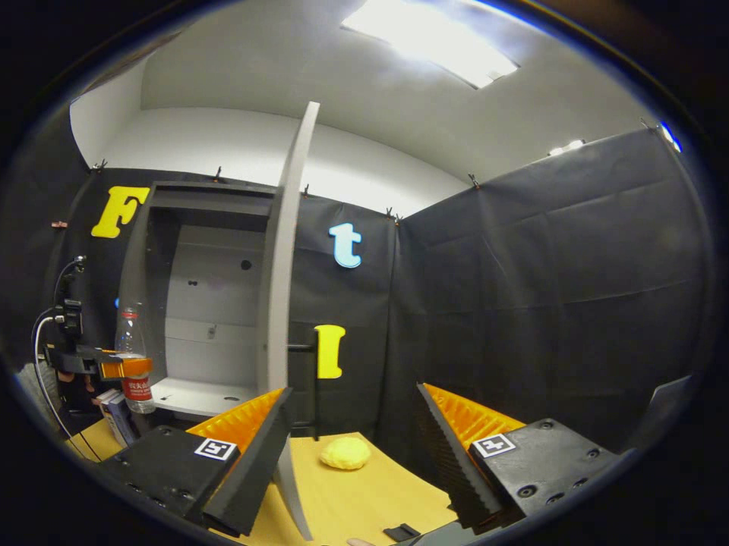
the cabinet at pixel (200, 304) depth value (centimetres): 64
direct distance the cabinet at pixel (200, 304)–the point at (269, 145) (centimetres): 131
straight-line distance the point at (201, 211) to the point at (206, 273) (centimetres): 26
